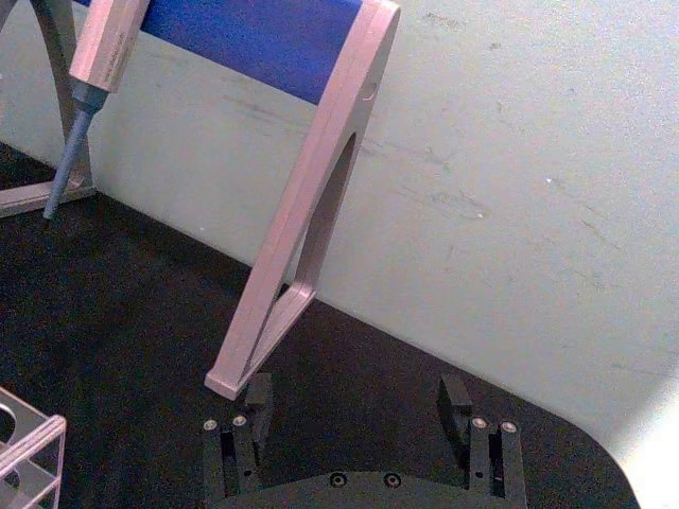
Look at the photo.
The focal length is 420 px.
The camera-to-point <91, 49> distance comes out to 254 millimetres.
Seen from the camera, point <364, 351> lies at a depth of 395 millimetres.
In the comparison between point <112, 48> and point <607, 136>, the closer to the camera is point <112, 48>.
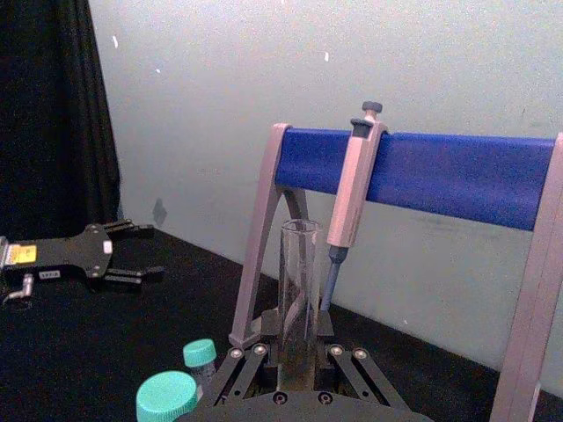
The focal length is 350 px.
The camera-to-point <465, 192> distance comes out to 275 millimetres.
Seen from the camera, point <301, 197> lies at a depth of 452 millimetres.
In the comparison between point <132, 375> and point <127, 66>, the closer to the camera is point <132, 375>.
